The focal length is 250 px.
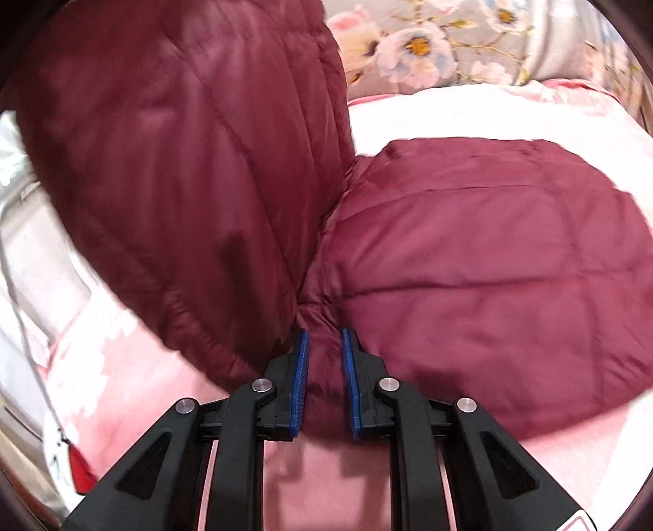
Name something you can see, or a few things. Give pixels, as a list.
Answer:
- maroon quilted jacket [489, 261]

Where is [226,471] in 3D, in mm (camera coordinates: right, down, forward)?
(-24, 46, 42)

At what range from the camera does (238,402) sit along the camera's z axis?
67 mm

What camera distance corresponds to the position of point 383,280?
12.0 cm

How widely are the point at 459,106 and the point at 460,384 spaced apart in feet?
1.87

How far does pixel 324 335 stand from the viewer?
12.3 cm

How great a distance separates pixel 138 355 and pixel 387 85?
2.535 feet

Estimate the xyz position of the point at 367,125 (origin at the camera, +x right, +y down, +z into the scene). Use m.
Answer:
(0.081, -0.305, 0.452)

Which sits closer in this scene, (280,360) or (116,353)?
(280,360)

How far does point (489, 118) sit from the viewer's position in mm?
324

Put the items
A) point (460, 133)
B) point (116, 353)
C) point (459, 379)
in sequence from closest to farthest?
point (459, 379) → point (116, 353) → point (460, 133)

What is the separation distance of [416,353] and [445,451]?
0.04m

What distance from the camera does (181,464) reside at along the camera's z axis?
1.64 inches

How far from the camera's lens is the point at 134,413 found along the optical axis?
0.16 metres

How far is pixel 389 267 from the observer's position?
121mm

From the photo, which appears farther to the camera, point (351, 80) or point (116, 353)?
point (351, 80)

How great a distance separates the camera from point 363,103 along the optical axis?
55.5cm
